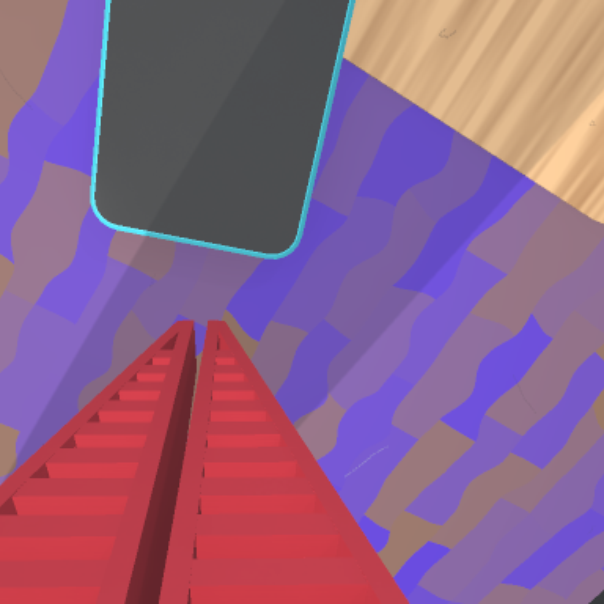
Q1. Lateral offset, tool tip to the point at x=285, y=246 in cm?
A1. It's 2.5 centimetres right.

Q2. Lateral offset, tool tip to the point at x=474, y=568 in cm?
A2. It's 11.4 centimetres right.

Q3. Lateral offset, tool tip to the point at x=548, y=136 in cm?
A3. It's 11.0 centimetres right.

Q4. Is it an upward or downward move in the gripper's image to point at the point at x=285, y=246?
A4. Go up to aim at the point at x=285, y=246.

